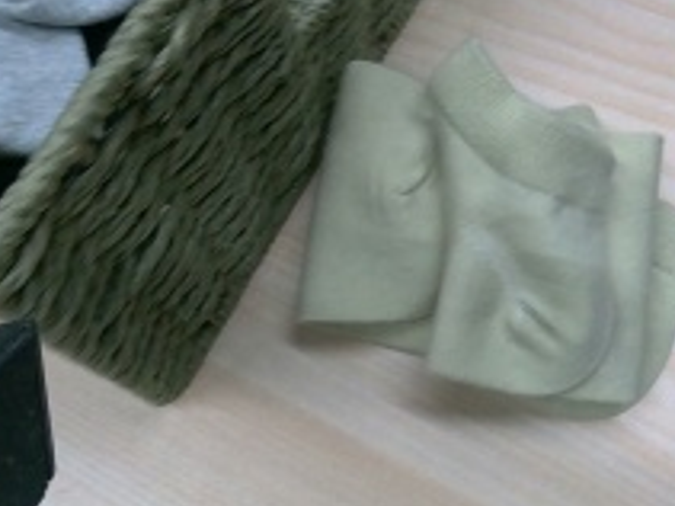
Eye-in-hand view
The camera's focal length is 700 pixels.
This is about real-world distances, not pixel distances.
the point at [638, 36] to the point at [235, 152] dist - 156 millimetres
depth reading for the point at [420, 267] - 201 millimetres
the point at [228, 251] z-depth - 200 millimetres
the point at [235, 152] distance from viewpoint - 174 millimetres
farthest of the point at [110, 459] and the point at [638, 36] - the point at [638, 36]
camera-to-point at [107, 456] distance - 211 millimetres
